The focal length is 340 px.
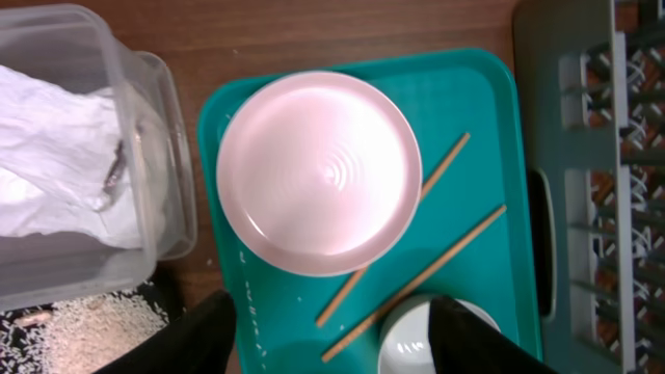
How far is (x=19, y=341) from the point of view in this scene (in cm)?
31.7

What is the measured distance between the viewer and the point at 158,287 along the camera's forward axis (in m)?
0.317

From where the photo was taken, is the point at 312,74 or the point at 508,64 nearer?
the point at 312,74

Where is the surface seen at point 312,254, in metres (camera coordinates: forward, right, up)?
(0.328, -0.021, -0.064)

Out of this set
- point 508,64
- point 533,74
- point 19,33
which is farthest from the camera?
point 508,64

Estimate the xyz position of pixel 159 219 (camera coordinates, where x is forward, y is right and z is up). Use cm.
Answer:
(30.7, -16.0, -2.9)

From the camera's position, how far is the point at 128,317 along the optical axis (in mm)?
324

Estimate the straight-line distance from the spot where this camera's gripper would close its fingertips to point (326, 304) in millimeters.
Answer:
257

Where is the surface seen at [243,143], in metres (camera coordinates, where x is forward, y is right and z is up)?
(0.313, -0.084, 0.041)

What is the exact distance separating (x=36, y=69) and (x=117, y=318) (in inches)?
9.14

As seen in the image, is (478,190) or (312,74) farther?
(478,190)

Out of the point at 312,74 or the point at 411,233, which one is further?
the point at 411,233

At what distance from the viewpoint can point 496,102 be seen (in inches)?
13.07

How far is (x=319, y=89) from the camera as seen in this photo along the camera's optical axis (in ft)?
1.020

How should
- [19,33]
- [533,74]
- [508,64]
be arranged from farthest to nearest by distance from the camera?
[508,64] → [533,74] → [19,33]

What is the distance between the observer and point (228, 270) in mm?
324

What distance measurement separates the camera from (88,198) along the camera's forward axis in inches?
10.63

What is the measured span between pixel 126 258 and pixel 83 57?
0.177 m

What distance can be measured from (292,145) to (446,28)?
0.189 m

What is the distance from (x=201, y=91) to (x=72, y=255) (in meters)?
0.198

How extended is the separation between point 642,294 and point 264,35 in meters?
0.467

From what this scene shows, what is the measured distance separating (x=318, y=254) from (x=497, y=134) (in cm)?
21.4

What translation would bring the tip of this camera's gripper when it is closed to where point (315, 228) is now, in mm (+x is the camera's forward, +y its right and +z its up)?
(233, -17, -5)

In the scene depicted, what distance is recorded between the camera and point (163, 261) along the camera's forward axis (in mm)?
326

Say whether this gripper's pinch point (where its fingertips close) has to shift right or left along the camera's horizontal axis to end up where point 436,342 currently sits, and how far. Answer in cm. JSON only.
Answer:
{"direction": "right", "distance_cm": 2.9}

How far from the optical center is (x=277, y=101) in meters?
0.309

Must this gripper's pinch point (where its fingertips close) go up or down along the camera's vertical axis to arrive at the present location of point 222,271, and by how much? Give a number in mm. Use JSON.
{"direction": "down", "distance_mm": 45}
